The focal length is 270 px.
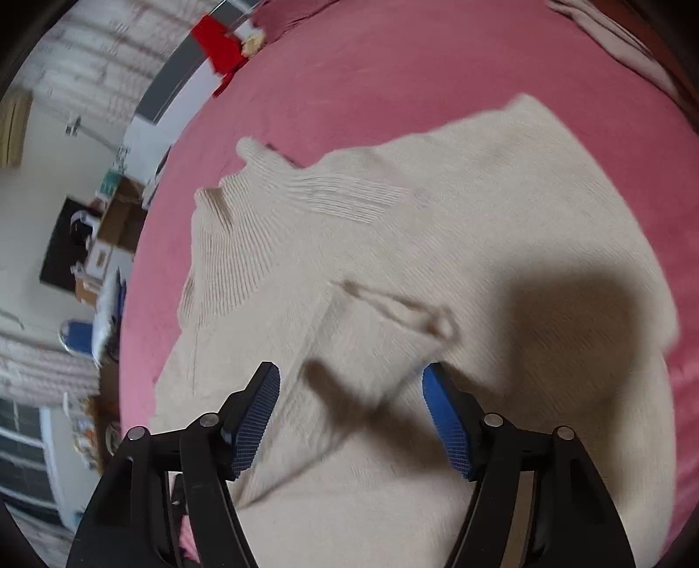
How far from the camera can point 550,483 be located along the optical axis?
44 mm

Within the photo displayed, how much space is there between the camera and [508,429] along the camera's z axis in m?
0.064

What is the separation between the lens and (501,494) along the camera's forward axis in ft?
0.138

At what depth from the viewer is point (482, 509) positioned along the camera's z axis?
4.0cm

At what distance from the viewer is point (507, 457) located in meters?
0.054
